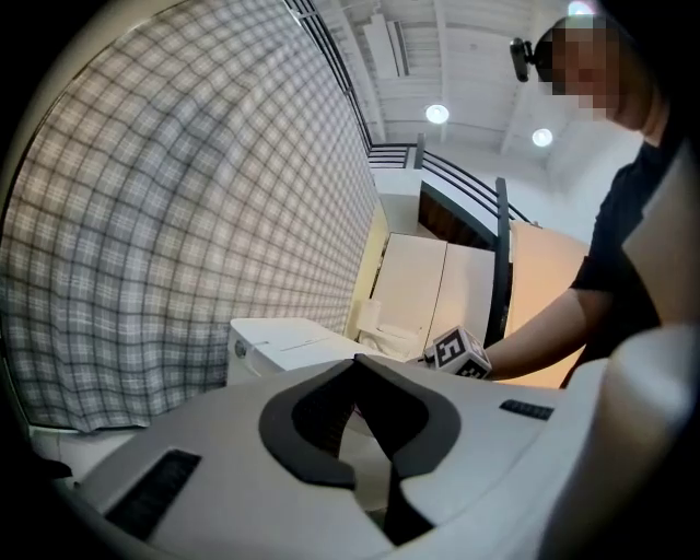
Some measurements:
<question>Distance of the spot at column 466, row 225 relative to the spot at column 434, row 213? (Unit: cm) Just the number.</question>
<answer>71</answer>
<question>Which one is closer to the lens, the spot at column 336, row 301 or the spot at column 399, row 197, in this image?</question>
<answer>spot at column 336, row 301</answer>
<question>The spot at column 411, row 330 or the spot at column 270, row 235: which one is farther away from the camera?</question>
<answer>spot at column 411, row 330</answer>
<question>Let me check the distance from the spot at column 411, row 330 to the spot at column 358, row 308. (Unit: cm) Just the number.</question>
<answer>78</answer>
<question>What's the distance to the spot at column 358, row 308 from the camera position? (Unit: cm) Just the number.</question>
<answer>193</answer>
